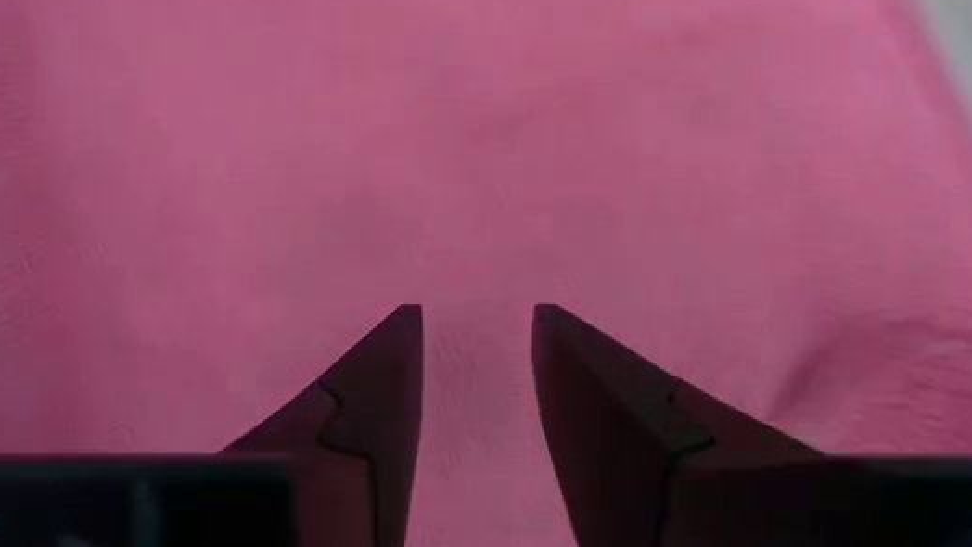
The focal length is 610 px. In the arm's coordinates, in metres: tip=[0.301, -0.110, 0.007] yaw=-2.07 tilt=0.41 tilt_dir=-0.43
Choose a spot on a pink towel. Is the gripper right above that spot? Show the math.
Pink towel: at (397, 91)
Going straight down, the gripper lands at: (481, 313)
Error right in the image ~ -0.018 m
Error up in the image ~ 0.050 m
Image right, in the arm's axes = (cos(yaw), sin(yaw)) = (cos(-2.07), sin(-2.07)) = (-0.479, -0.878)
Image up, in the arm's axes = (-sin(yaw), cos(yaw)) = (0.878, -0.479)
Move = error right * image right + error up * image up = -0.018 * (-0.479, -0.878) + 0.050 * (0.878, -0.479) = (0.053, -0.008) m
Target = tip + move = (0.301, -0.110) + (0.053, -0.008) = (0.354, -0.118) m
Distance to move = sqrt(0.053**2 + (-0.008)**2) = 0.054 m
Lined up (within 0.02 m)? 0.054 >= 0.02, so no
